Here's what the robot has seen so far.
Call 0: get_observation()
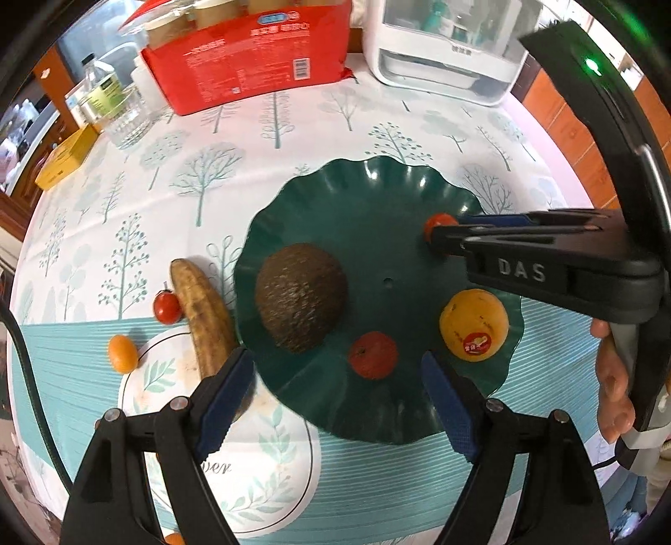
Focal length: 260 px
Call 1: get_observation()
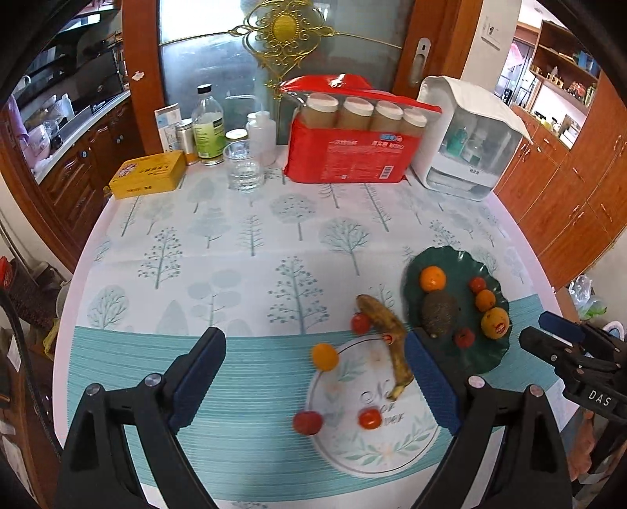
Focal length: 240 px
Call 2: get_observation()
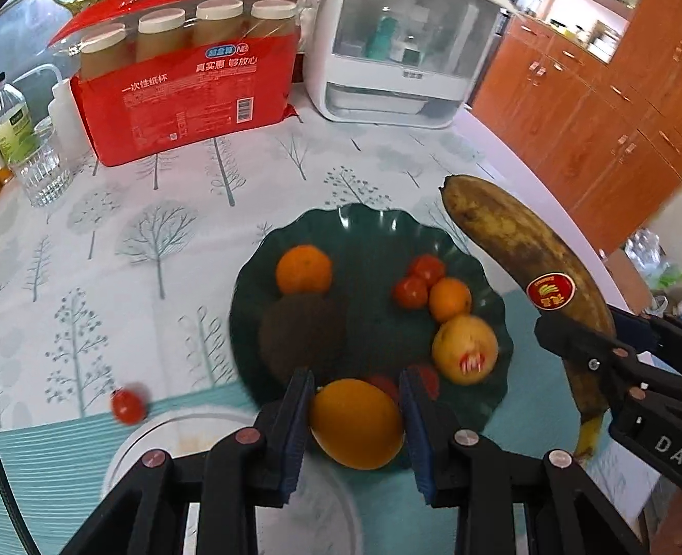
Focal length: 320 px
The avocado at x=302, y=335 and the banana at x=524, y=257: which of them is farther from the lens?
the avocado
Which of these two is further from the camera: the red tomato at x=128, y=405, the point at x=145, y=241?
the point at x=145, y=241
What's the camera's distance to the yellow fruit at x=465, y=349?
around 21.4 cm
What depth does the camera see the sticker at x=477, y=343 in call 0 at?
around 14.8 cm
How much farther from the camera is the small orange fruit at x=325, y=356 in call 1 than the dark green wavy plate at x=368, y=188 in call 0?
5.2 cm
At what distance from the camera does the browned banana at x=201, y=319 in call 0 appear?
around 16.8 cm
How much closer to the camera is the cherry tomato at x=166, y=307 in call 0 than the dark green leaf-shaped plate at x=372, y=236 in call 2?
12.5 cm
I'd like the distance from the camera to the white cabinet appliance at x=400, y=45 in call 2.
around 35.5 cm
